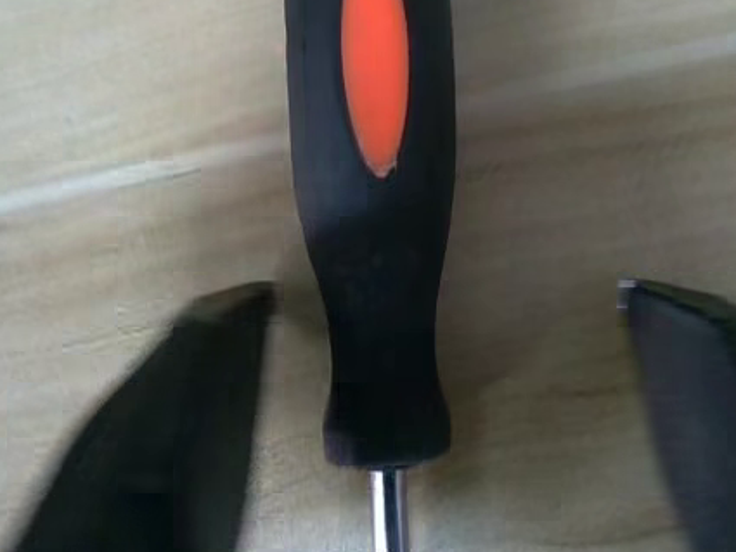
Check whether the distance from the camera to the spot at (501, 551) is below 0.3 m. yes
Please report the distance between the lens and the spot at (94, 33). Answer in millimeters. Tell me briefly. The z-distance from the camera to the spot at (94, 33) is 123 mm.
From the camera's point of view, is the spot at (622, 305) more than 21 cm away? no
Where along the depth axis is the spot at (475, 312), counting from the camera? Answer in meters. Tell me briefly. Along the camera's viewing axis, the spot at (475, 312) is 0.112 m out.
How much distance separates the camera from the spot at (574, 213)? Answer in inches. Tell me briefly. Relative to the camera, the spot at (574, 213) sits at a depth of 4.4 in.
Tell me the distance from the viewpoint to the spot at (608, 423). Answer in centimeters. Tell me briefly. Relative to the camera, the spot at (608, 423) sits at a depth of 11.0 cm.
